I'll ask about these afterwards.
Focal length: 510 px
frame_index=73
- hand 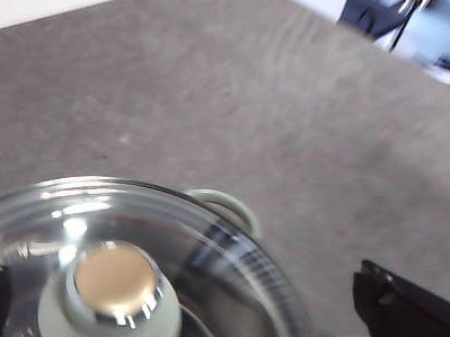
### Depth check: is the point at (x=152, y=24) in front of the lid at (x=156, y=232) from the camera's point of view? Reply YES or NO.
NO

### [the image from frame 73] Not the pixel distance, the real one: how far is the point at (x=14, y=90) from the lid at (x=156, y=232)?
14.3 inches

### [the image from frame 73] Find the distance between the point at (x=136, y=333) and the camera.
9.9 inches

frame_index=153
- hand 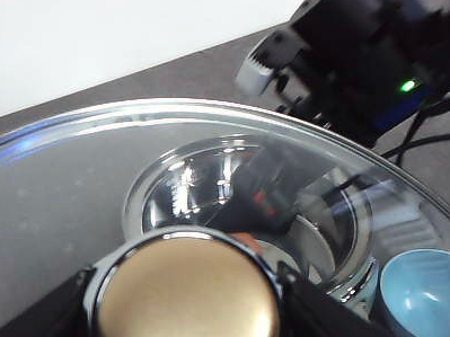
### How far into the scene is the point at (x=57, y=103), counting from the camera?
34.6 inches

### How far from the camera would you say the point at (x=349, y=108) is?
15.0 inches

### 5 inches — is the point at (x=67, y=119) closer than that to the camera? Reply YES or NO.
NO

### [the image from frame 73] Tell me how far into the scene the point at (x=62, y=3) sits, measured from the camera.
30.6 inches

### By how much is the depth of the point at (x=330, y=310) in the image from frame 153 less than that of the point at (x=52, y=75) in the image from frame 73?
21.9 inches

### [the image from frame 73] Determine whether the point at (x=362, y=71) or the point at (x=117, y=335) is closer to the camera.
the point at (x=117, y=335)

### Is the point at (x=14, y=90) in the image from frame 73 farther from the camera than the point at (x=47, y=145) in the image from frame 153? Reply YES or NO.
YES

